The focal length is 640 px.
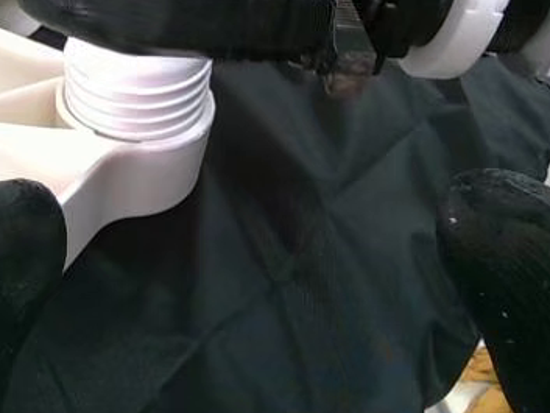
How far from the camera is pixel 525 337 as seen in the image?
3.27 inches

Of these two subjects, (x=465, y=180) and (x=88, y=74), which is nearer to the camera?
(x=465, y=180)

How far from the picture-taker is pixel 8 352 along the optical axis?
77 millimetres

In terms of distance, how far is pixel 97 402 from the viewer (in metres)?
0.210

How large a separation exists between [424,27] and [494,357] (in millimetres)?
82

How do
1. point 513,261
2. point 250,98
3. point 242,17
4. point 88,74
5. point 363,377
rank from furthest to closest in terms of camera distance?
point 250,98
point 363,377
point 88,74
point 242,17
point 513,261

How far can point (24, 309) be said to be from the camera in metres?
0.082

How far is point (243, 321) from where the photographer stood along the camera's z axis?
248 mm

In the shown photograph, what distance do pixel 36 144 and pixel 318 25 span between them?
11.3 centimetres

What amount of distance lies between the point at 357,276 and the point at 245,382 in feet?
0.246

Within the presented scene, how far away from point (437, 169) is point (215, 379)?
16.2 cm

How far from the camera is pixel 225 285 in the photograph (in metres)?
0.257

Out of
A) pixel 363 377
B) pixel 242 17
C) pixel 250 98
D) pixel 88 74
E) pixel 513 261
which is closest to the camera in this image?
pixel 513 261

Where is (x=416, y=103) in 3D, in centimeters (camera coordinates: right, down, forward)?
(7.6, -5.6, 35.6)

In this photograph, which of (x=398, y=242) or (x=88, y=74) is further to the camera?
(x=398, y=242)

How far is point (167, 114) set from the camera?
8.26 inches

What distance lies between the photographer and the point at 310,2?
0.410 ft

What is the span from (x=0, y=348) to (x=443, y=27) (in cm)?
11.8

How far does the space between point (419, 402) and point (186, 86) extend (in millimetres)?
143

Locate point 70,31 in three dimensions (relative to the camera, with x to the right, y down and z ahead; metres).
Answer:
(-0.043, -0.037, 0.127)

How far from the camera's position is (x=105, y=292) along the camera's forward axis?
23.9 cm

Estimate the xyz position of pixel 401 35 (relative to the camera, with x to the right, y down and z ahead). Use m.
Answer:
(0.029, -0.040, 0.148)

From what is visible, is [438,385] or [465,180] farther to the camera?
[438,385]
